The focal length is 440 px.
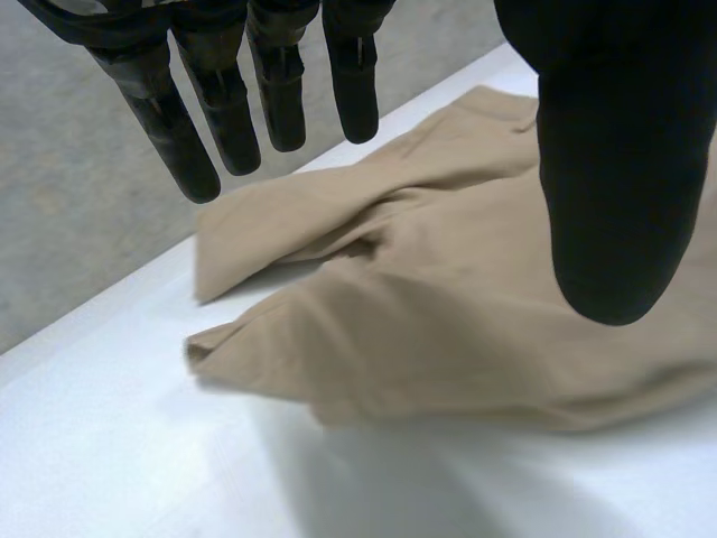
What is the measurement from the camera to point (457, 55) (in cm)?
84.7

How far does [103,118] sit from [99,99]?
0.083 feet

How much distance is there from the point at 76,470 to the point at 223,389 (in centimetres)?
11.4

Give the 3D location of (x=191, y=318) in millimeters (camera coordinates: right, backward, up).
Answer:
(-163, -424, -45)

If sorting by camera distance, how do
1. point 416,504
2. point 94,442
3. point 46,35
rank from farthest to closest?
point 46,35
point 94,442
point 416,504

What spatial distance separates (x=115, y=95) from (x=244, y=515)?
623 mm

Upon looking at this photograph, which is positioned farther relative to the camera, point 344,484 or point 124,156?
point 124,156

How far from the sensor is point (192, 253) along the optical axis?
0.608 m

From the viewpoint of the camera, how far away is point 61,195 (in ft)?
2.052

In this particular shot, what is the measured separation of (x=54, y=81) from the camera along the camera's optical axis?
58.6cm

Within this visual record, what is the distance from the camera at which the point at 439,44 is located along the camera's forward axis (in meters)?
0.824

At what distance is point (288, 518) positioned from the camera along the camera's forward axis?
202 millimetres

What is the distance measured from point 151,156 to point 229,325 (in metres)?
0.427

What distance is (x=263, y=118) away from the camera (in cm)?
71.7

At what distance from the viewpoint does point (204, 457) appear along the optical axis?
256mm

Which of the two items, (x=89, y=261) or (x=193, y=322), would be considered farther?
(x=89, y=261)

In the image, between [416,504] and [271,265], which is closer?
[416,504]

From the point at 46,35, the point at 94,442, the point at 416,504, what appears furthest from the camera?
the point at 46,35

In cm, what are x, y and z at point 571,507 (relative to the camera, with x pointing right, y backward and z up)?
(7.8, -16.0, -8.6)

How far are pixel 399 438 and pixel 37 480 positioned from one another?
0.274 meters

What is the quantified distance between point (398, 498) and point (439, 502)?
0.061ft

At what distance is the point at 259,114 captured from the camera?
71.5 cm

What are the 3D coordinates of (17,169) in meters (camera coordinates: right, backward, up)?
(-0.467, -0.595, 0.141)
